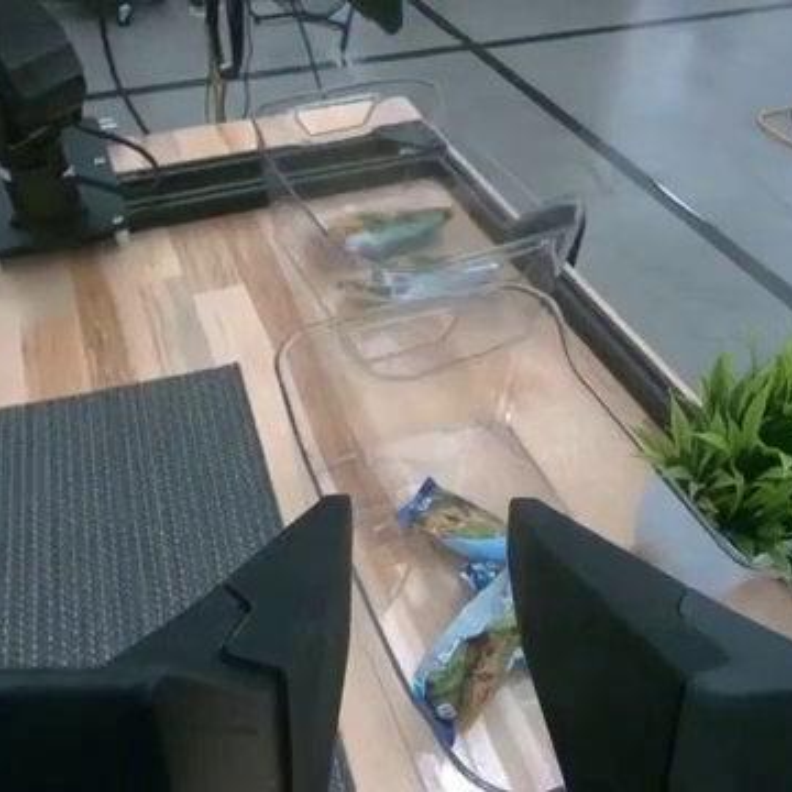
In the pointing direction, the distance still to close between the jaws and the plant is 7.6 inches.
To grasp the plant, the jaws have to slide right.
